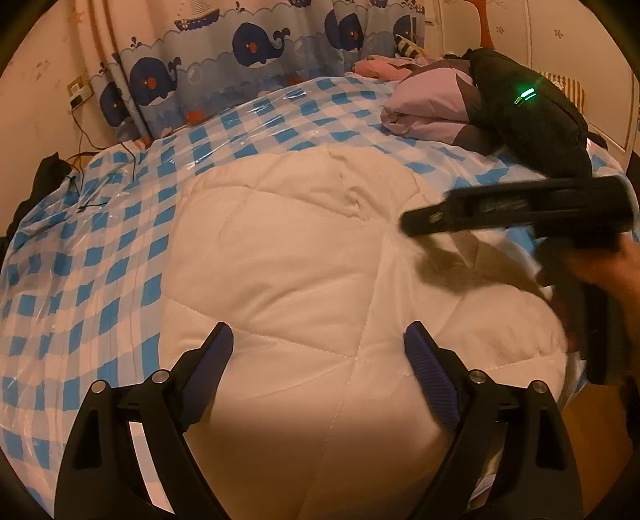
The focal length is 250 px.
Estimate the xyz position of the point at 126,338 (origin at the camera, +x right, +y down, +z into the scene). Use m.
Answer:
(-0.260, 0.107, 0.248)

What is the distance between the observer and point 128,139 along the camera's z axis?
2.419 feet

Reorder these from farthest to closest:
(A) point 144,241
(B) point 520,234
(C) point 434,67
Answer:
(C) point 434,67
(A) point 144,241
(B) point 520,234

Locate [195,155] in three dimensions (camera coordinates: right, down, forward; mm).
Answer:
(-341, -294, 585)

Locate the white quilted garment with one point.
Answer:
[304,256]

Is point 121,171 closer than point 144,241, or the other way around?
point 144,241

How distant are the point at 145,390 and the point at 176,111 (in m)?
1.117

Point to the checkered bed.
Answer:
[100,256]

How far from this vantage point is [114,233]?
452 mm

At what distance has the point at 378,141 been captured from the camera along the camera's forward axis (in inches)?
19.14

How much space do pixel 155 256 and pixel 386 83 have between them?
949 millimetres

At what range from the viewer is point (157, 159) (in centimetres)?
60.4

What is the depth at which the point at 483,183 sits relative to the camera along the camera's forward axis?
31.5cm

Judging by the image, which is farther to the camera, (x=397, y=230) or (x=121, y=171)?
(x=121, y=171)

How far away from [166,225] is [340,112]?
0.543m

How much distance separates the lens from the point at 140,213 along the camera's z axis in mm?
491

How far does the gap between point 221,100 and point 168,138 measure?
314mm

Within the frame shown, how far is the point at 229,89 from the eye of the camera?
805 mm

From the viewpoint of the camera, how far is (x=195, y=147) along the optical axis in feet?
1.953
